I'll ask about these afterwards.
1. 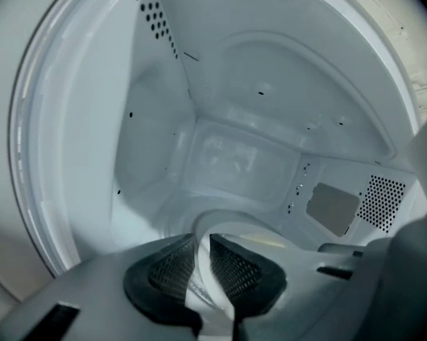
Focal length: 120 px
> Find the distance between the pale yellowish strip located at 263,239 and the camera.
Roughly 5.7 inches
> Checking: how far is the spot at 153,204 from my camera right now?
Roughly 5.8 inches
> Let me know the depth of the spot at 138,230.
Roughly 4.0 inches
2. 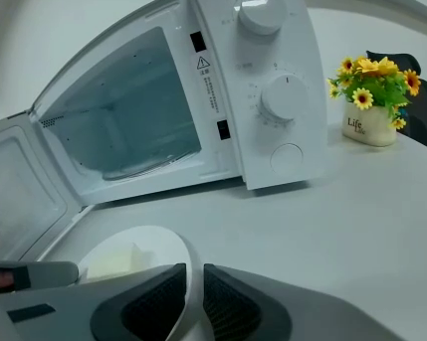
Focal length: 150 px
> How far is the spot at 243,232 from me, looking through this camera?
Roughly 5.6 inches
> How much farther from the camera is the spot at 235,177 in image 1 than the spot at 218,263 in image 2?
7.0 inches
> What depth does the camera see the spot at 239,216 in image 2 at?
Roughly 6.5 inches
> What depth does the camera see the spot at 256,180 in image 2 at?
Roughly 6.6 inches
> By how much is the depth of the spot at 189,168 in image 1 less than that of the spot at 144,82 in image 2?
2.7 inches
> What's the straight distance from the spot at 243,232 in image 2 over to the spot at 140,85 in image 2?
Roughly 16.9 inches
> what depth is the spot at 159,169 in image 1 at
Roughly 6.7 inches
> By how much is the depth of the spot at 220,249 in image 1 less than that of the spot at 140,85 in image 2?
10.8 inches
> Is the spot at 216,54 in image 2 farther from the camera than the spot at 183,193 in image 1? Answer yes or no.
No
